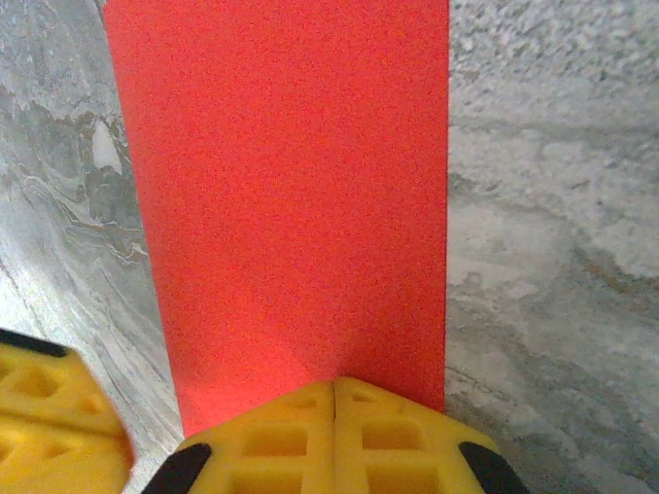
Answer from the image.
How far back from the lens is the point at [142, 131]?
12.2 centimeters
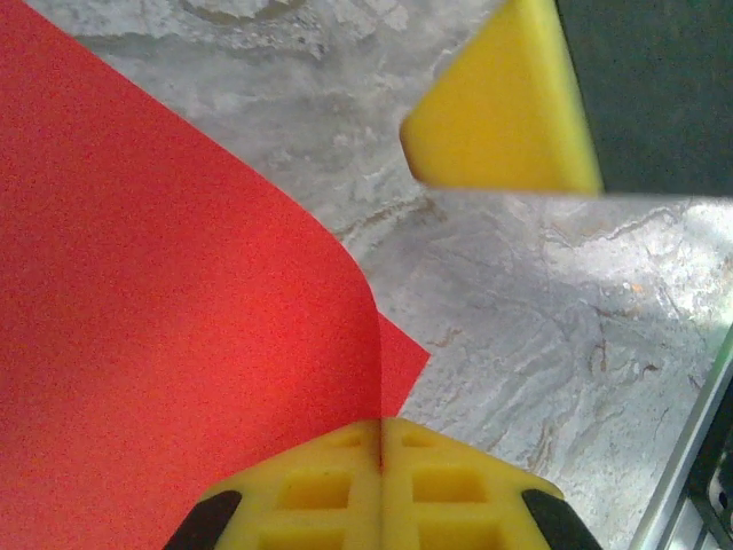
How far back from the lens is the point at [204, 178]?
12.4 centimeters
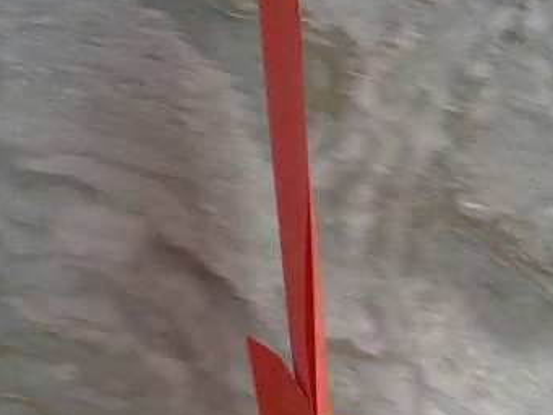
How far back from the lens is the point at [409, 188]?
21.1 centimeters
